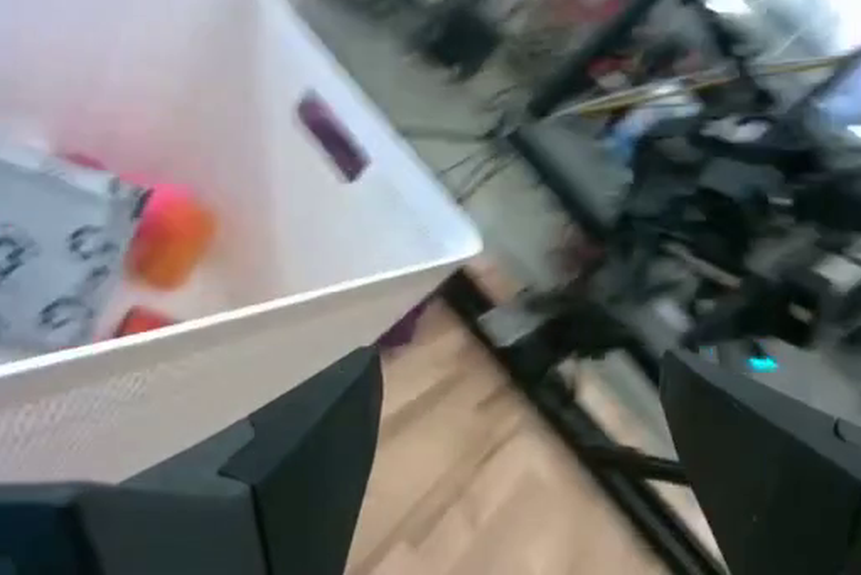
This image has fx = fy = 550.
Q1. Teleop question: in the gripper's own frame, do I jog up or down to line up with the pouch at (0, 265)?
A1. Down

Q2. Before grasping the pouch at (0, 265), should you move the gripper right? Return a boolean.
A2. False

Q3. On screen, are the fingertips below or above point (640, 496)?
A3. Above

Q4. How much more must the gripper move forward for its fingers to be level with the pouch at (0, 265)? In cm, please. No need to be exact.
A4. ~20 cm

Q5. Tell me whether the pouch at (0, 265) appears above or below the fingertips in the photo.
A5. Above

